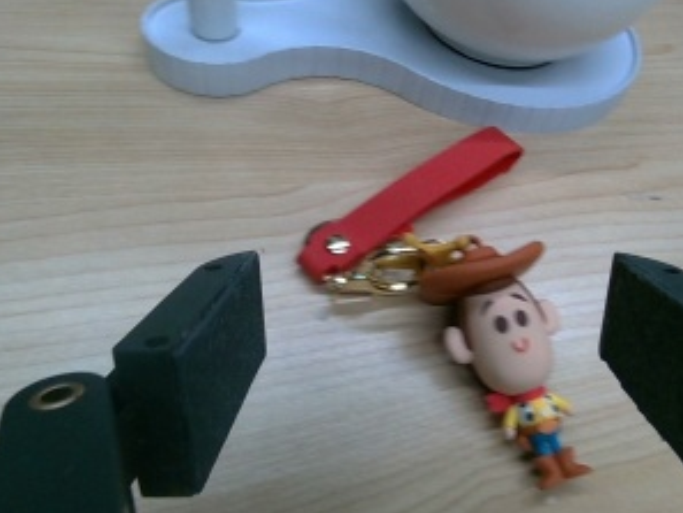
Range to the white stand @ [380, 67]? Measure in centimeters. Return JSON.
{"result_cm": 22.3}

Range to the red strap @ [410, 201]? Measure in centimeters. Return JSON.
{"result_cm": 17.8}

Range to the small cowboy figure keychain @ [509, 360]? Measure in centimeters. Return JSON.
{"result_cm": 13.7}

Range to pixel [564, 284]? Measure in centimeters. Return JSON.
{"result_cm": 17.8}

Range to pixel [118, 81]? Measure in centimeters. Return JSON.
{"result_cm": 21.3}

Range to pixel [649, 440]? Measure in centimeters. Return JSON.
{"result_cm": 14.8}

Between pixel [111, 221] and pixel [530, 378], which is further from where the shot was taken? Return JSON.
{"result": "pixel [111, 221]"}

